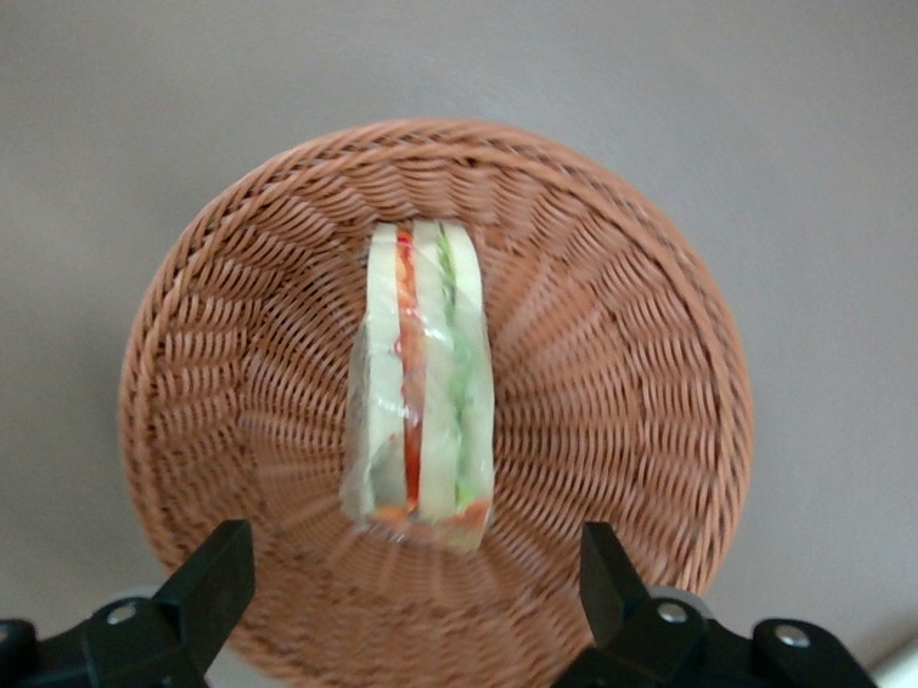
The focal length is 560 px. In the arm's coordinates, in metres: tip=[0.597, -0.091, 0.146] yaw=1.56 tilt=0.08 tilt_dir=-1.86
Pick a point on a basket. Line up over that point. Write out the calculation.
Basket: at (617, 359)
Going straight down, the gripper lands at: (435, 486)
Gap right in the image ≈ 0.083 m
Gap up in the image ≈ 0.029 m
Image right, in the arm's axes = (cos(yaw), sin(yaw)) = (cos(1.56), sin(1.56)) = (0.011, 1.000)
Image up, in the arm's axes = (-sin(yaw), cos(yaw)) = (-1.000, 0.011)
Move = gap right × image right + gap up × image up = 0.083 × (0.011, 1.000) + 0.029 × (-1.000, 0.011) = (-0.028, 0.083) m
Goal = tip + move = (0.597, -0.091) + (-0.028, 0.083) = (0.569, -0.008) m
Distance to move = √((-0.028)² + 0.083²) = 0.088 m
Lined up before the move (within 0.02 m)? 0.088 ≥ 0.02, so no
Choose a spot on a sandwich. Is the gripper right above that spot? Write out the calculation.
Sandwich: at (419, 387)
Going straight down, the gripper lands at: (435, 486)
Gap right in the image ≈ -0.006 m
Gap up in the image ≈ 0.033 m
Image right, in the arm's axes = (cos(yaw), sin(yaw)) = (cos(1.56), sin(1.56)) = (0.011, 1.000)
Image up, in the arm's axes = (-sin(yaw), cos(yaw)) = (-1.000, 0.011)
Move = gap right × image right + gap up × image up = -0.006 × (0.011, 1.000) + 0.033 × (-1.000, 0.011) = (-0.033, -0.006) m
Goal = tip + move = (0.597, -0.091) + (-0.033, -0.006) = (0.564, -0.097) m
Distance to move = √((-0.033)² + (-0.006)²) = 0.034 m
Lined up (within 0.02 m)? 0.034 ≥ 0.02, so no
